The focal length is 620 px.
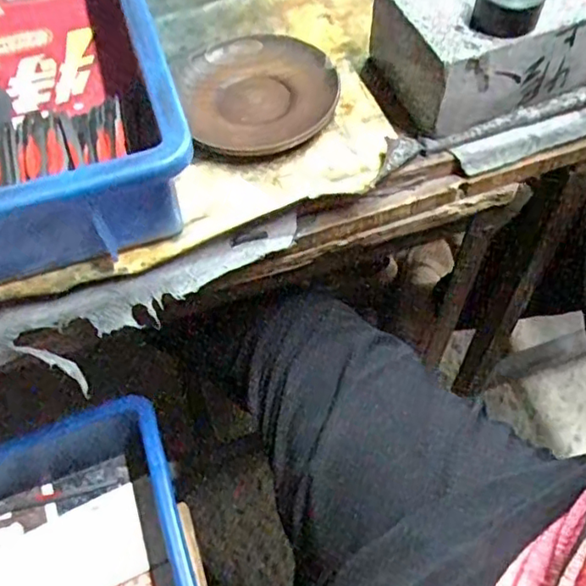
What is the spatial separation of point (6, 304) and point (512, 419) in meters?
0.736

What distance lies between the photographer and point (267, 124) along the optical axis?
425 mm

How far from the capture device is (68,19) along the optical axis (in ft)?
1.604

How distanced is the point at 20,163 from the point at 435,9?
0.903 ft

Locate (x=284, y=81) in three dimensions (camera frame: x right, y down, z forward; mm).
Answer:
(-6, -150, 439)

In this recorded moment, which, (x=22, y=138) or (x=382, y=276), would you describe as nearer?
(x=22, y=138)

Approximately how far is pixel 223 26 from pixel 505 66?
230mm

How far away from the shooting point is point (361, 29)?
45.7 cm

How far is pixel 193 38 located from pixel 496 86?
0.771 feet

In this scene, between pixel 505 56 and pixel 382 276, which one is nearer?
pixel 505 56

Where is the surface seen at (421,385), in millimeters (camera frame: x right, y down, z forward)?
(86, 62, 416)

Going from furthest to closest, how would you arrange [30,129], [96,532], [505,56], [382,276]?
[382,276] > [96,532] > [30,129] > [505,56]

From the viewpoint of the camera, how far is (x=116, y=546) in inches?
19.40

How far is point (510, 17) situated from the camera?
35.6 cm

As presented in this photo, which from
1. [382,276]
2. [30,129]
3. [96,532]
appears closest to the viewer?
[30,129]

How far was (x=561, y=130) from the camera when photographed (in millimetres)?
413

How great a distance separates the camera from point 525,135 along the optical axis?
407 millimetres

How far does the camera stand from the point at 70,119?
41.6 centimetres

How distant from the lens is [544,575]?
0.863 feet

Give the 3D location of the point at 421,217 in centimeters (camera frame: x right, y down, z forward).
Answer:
(8.6, -5.1, 41.6)

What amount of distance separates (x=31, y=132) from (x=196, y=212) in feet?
0.427

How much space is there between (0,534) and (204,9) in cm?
45.5

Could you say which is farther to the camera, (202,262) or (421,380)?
(421,380)
